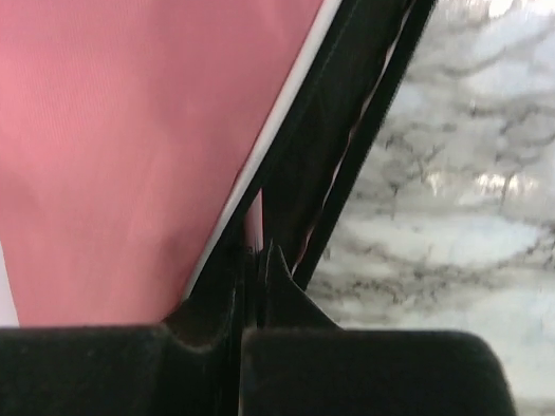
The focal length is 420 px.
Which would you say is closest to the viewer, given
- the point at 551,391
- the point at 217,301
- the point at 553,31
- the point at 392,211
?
the point at 217,301

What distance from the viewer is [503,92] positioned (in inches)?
5.66

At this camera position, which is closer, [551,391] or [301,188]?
[301,188]

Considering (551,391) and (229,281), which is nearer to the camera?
(229,281)

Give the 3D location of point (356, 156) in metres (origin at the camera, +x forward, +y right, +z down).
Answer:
(0.163, 0.031, -0.020)

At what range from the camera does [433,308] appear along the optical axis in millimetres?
188

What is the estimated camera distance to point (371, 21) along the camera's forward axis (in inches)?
5.51

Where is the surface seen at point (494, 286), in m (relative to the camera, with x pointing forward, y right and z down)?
(0.178, 0.093, 0.034)

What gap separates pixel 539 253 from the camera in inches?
6.61

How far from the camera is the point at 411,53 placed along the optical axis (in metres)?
0.144

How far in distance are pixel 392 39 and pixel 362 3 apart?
0.053 feet

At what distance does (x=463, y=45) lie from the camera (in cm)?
14.0

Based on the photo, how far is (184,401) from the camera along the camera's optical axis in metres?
0.047

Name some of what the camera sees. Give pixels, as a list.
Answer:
- cover [124,99]
- racket [255,219]

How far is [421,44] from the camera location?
0.142 metres

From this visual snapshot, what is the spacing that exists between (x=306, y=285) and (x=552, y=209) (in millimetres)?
104

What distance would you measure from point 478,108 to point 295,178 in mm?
72
